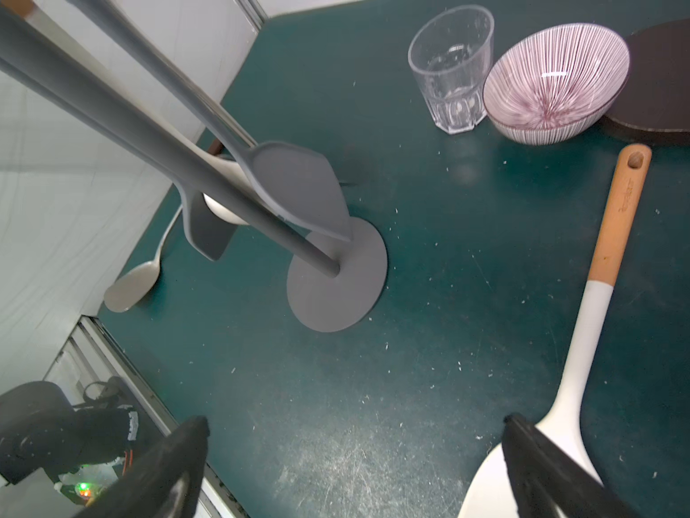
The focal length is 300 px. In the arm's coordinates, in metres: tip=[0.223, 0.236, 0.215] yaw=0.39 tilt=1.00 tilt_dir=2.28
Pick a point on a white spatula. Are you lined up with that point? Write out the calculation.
White spatula: at (488, 516)
Spot straight below the gripper: (456, 429)
Gap right in the image ~ 0.019 m
Gap up in the image ~ -0.048 m
Image right, in the arm's axes = (cos(yaw), sin(yaw)) = (cos(0.39), sin(0.39)) = (0.925, 0.380)
Image up, in the arm's axes = (-sin(yaw), cos(yaw)) = (-0.380, 0.925)
Move = gap right * image right + gap up * image up = 0.019 * (0.925, 0.380) + (-0.048) * (-0.380, 0.925) = (0.036, -0.037) m
Target = tip + move = (0.223, 0.236) + (0.036, -0.037) = (0.259, 0.199) m
Distance to move = sqrt(0.036**2 + (-0.037)**2) = 0.052 m
Lined up (within 0.02 m)? 0.052 >= 0.02, so no
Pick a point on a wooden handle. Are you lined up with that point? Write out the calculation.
Wooden handle: at (633, 161)
Spot straight below the gripper: (456, 429)
Gap right in the image ~ 0.180 m
Gap up in the image ~ 0.198 m
Image right, in the arm's axes = (cos(yaw), sin(yaw)) = (cos(0.39), sin(0.39)) = (0.925, 0.380)
Image up, in the arm's axes = (-sin(yaw), cos(yaw)) = (-0.380, 0.925)
Move = gap right * image right + gap up * image up = 0.180 * (0.925, 0.380) + 0.198 * (-0.380, 0.925) = (0.091, 0.252) m
Target = tip + move = (0.223, 0.236) + (0.091, 0.252) = (0.314, 0.488) m
Distance to move = sqrt(0.091**2 + 0.252**2) = 0.268 m
Lined up (within 0.02 m)? 0.268 >= 0.02, so no
